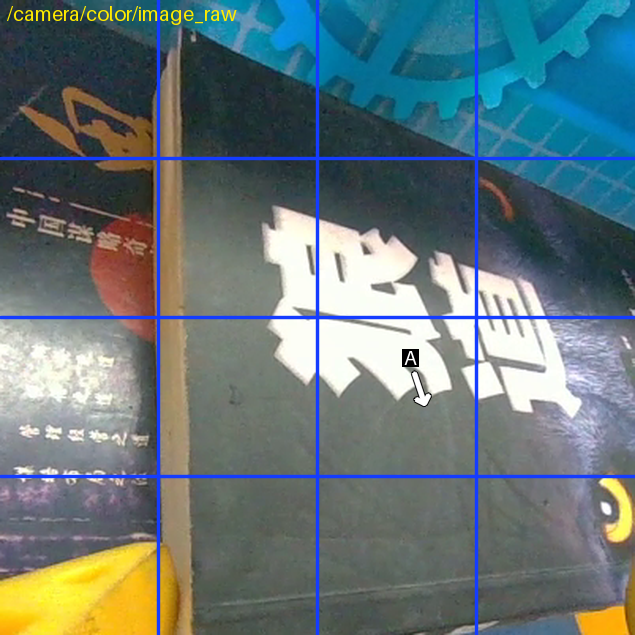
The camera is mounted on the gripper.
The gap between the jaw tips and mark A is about forty-eight millimetres.
